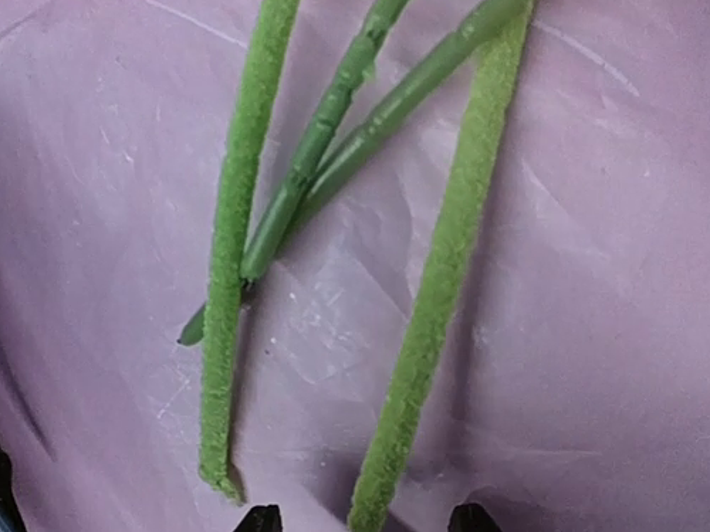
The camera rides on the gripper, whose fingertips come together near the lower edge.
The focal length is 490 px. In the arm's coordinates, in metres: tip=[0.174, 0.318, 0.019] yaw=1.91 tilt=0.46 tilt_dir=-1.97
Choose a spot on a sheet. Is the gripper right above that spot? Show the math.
Sheet: at (631, 400)
Spot straight below the gripper: (369, 522)
Offset right in the image ≈ 0.049 m
Offset up in the image ≈ 0.033 m
Image right, in the arm's axes = (cos(yaw), sin(yaw)) = (cos(1.91), sin(1.91)) = (-0.333, 0.943)
Image up, in the arm's axes = (-sin(yaw), cos(yaw)) = (-0.943, -0.333)
Move = offset right × image right + offset up × image up = 0.049 × (-0.333, 0.943) + 0.033 × (-0.943, -0.333) = (-0.047, 0.035) m
New position = tip + move = (0.174, 0.318) + (-0.047, 0.035) = (0.127, 0.353) m
Length of the move = √((-0.047)² + 0.035²) = 0.059 m
Lined up (within 0.02 m)? 0.059 ≥ 0.02, so no
